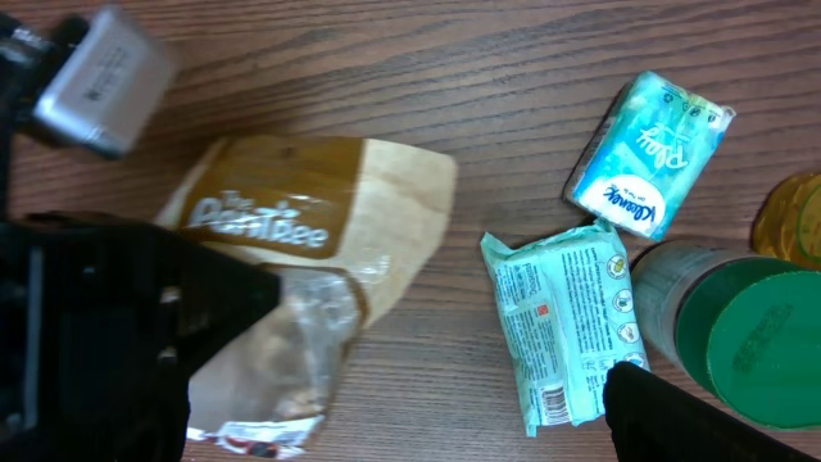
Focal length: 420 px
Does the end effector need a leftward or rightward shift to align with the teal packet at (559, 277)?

right

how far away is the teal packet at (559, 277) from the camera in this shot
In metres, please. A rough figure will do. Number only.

0.22

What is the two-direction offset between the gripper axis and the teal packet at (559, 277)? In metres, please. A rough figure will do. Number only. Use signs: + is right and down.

[0.08, 0.04]

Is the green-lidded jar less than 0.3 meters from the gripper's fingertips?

Yes

